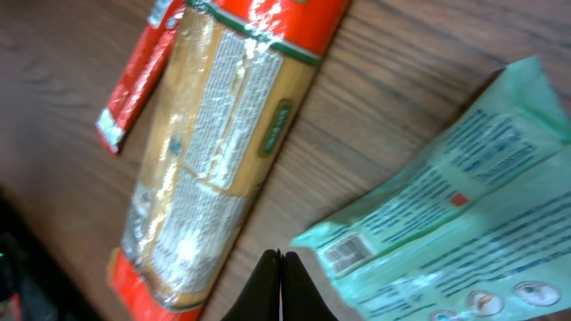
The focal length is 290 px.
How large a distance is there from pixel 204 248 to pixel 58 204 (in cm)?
24.0

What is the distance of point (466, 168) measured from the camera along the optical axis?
10.4 cm

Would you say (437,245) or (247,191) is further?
(247,191)

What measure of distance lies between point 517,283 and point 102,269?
0.330m

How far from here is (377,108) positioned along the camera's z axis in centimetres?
14.1

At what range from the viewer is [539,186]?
0.092m

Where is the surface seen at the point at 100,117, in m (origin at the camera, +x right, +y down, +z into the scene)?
(-0.151, -0.035, 0.237)

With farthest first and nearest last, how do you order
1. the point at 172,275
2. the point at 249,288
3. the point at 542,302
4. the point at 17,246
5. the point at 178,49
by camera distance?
the point at 17,246 > the point at 172,275 > the point at 178,49 > the point at 542,302 > the point at 249,288

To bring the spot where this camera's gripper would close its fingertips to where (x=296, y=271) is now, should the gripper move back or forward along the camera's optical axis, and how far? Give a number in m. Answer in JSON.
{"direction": "back", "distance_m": 0.019}

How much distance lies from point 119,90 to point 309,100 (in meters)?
0.153

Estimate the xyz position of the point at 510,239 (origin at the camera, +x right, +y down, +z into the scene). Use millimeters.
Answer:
(80, 28, 101)

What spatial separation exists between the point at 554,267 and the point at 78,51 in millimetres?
338

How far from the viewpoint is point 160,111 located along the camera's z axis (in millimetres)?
174

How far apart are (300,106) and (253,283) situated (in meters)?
0.109

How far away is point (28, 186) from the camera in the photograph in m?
0.338

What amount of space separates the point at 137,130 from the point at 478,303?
237mm

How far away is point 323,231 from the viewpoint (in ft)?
0.484

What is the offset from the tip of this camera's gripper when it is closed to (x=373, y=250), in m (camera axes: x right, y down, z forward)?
(0.041, 0.007, 0.037)

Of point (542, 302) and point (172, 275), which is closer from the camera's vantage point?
point (542, 302)

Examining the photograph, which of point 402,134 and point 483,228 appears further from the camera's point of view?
point 402,134

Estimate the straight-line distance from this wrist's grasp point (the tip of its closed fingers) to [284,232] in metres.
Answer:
0.083

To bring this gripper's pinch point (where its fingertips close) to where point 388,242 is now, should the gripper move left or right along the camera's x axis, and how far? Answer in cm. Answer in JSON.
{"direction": "right", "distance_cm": 4.6}

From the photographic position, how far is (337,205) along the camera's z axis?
0.158 meters

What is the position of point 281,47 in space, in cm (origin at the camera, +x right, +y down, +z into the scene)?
(-0.1, -4.9, 12.7)

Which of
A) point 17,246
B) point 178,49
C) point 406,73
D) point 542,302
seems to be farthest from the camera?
point 17,246

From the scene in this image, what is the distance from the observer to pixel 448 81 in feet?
0.412

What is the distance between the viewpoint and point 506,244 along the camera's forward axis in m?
0.102
